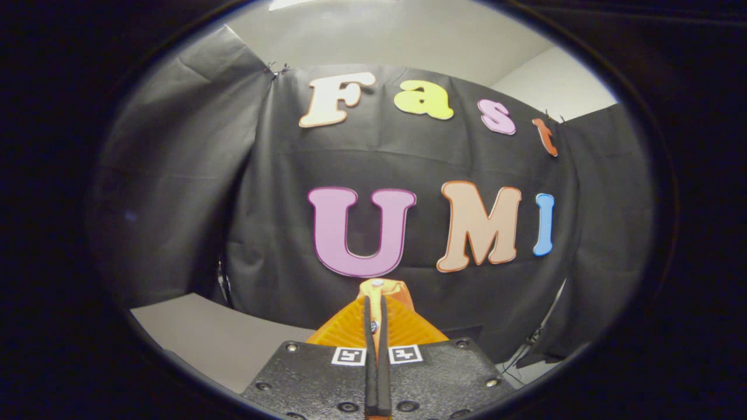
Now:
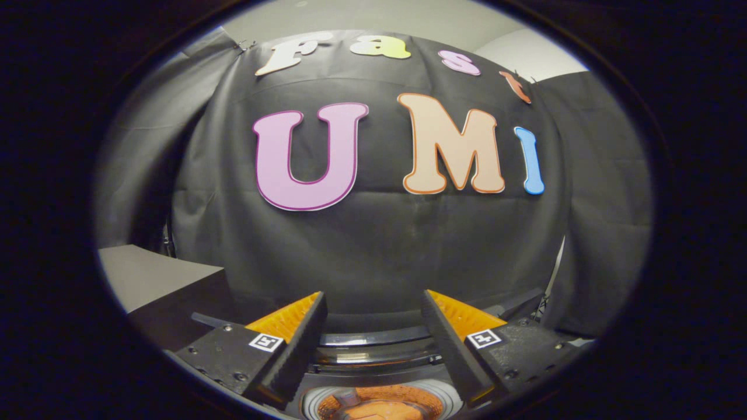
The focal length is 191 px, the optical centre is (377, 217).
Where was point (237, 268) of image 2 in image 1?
[297, 311]
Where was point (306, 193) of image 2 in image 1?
[359, 264]
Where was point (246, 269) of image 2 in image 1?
[300, 312]
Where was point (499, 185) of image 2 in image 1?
[511, 255]
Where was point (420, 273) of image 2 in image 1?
[439, 321]
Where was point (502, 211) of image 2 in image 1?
[510, 274]
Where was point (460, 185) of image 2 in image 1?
[479, 261]
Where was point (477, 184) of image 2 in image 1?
[493, 257]
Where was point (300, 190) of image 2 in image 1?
[355, 262]
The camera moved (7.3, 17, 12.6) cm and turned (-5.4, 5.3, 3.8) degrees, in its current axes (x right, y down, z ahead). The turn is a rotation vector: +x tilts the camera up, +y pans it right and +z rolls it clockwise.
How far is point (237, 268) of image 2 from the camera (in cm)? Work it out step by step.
Match in image 1: (297, 311)
Lens distortion: too large to triangulate
Depth by eye ≈ 41.3 cm
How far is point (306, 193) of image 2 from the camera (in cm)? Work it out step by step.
Match in image 1: (359, 264)
Lens distortion: too large to triangulate
Depth by eye ≈ 41.2 cm
